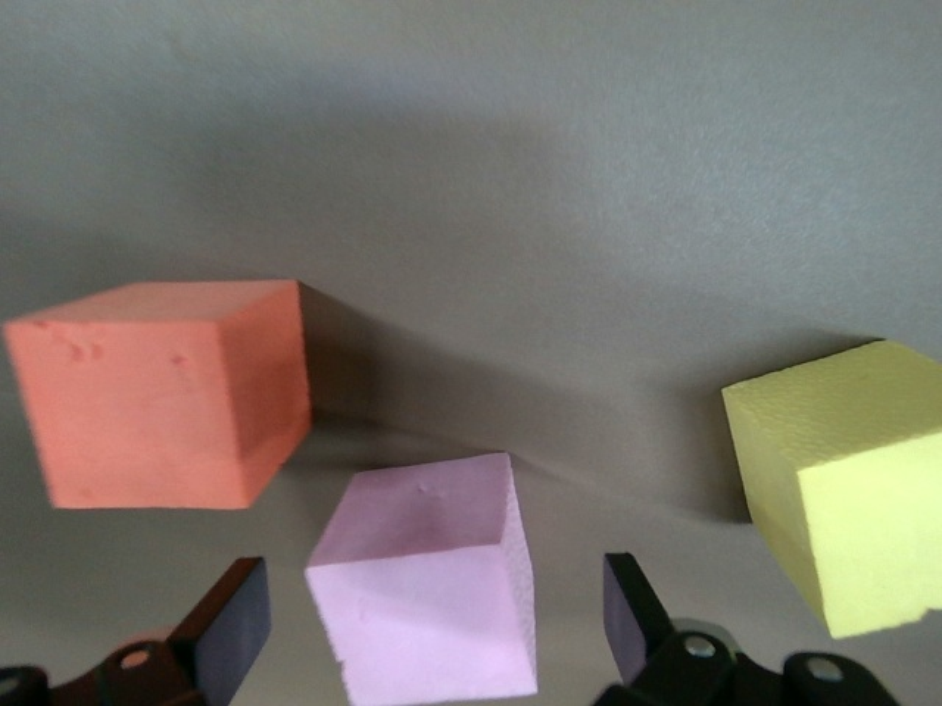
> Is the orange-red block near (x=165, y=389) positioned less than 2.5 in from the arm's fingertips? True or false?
False.
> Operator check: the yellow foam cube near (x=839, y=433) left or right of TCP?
That's right.
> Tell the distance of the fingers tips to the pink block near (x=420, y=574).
About 7 mm.
